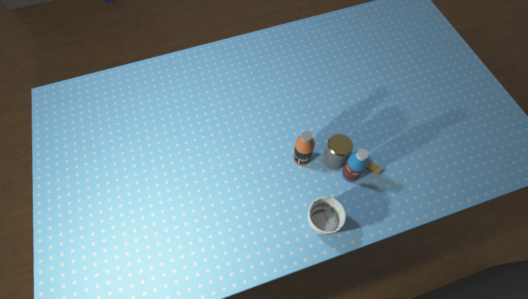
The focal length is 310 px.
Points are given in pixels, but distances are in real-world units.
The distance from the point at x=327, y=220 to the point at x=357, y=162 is 194mm.
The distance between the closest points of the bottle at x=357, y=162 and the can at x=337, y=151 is 6mm.
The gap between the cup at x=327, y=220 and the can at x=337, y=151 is 120mm.
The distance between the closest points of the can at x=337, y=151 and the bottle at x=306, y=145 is 37mm.
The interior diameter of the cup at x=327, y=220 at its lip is 93mm.
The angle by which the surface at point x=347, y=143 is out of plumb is 90°.
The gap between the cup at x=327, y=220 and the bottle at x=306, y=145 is 134mm.
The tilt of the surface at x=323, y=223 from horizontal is 0°.
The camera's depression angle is 64°.
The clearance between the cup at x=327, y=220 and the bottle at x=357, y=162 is 102mm.
